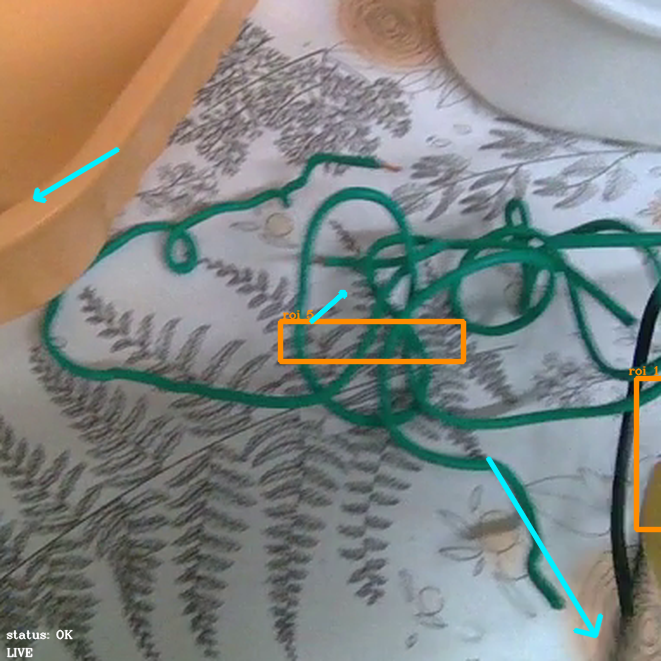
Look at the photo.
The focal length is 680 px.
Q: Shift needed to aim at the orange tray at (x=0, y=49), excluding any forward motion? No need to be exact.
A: Jog 91 millimetres to the left and 41 millimetres up.
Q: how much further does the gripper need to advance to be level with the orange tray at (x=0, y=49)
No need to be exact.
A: About 136 millimetres along the axis.
